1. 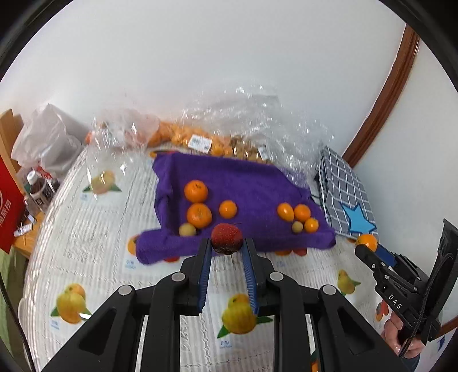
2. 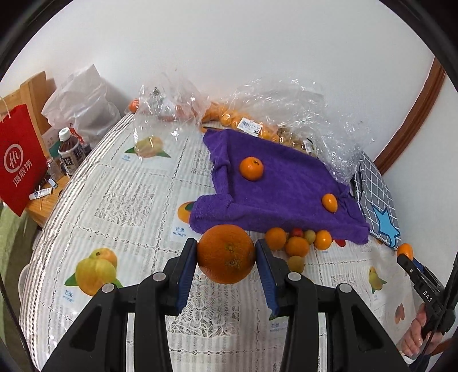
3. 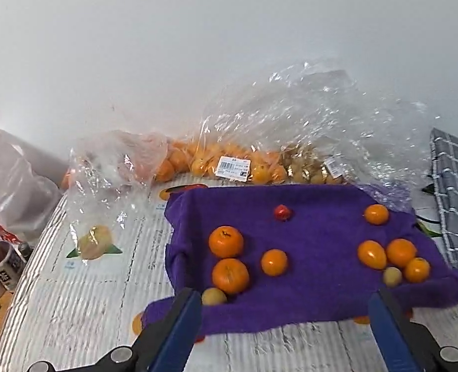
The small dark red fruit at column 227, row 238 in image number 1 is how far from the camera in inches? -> About 4 inches.
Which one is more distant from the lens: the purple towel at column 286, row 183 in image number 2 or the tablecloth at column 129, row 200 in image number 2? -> The purple towel sits farther back.
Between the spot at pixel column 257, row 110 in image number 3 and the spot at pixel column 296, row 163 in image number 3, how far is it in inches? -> 5 inches or so.
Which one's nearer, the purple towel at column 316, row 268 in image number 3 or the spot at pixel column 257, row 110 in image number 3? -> That would be the purple towel at column 316, row 268 in image number 3.
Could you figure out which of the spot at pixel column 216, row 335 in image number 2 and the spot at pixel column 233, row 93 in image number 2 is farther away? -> The spot at pixel column 233, row 93 in image number 2 is the farther one.
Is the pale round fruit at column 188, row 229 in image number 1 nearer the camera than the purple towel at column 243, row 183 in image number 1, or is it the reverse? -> The pale round fruit is the nearer one.
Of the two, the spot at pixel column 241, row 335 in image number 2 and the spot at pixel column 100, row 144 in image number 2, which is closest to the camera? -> The spot at pixel column 241, row 335 in image number 2, I think.
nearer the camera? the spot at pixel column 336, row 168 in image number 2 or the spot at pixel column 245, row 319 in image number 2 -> The spot at pixel column 245, row 319 in image number 2 is closest.
